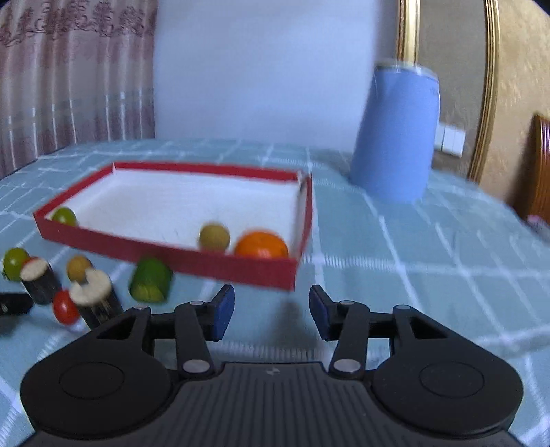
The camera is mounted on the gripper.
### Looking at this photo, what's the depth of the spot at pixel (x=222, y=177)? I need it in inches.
14.1 in.

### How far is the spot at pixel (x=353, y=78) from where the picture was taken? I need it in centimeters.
85.9 cm.

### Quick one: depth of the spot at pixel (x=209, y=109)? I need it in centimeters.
114.0 cm.

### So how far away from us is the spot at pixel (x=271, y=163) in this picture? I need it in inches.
19.6 in.

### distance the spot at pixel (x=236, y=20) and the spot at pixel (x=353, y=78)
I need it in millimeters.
599 mm.

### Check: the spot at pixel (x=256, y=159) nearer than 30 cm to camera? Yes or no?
No.

